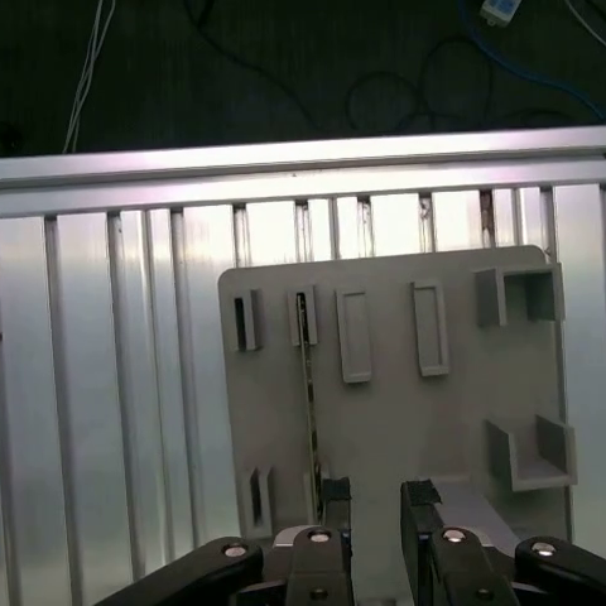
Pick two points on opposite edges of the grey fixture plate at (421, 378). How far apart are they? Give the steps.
Real size ≈ 20.8 cm
Edge pixels: (232, 439), (561, 413)
Apparent size = √((561 - 232)² + (439 - 413)²) = 330 px
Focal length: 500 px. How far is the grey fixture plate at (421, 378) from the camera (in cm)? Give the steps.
Distance = focal length × real size / apparent size = 500 × 20.8 / 330 = 31.5 cm
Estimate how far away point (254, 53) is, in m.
1.129
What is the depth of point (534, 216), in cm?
32.3
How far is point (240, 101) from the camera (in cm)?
112.8
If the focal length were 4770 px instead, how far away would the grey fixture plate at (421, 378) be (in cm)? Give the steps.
Distance = focal length × real size / apparent size = 4770 × 20.8 / 330 = 300.7 cm
